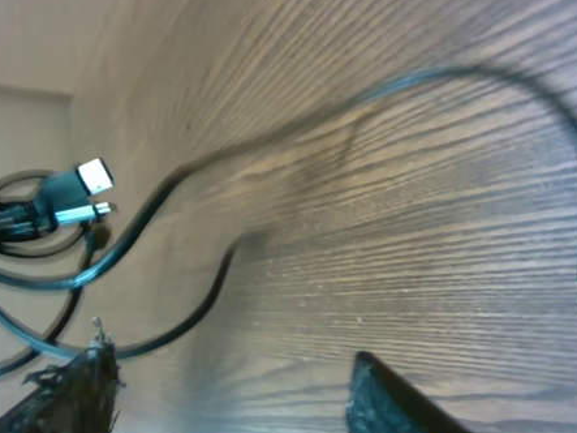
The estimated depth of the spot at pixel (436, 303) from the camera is 236 mm.
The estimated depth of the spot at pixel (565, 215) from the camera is 190 mm.
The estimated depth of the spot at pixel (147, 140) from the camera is 553 mm.
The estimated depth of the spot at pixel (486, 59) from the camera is 211 mm.
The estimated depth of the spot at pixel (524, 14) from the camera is 198 mm.
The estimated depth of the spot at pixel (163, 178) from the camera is 518 mm.
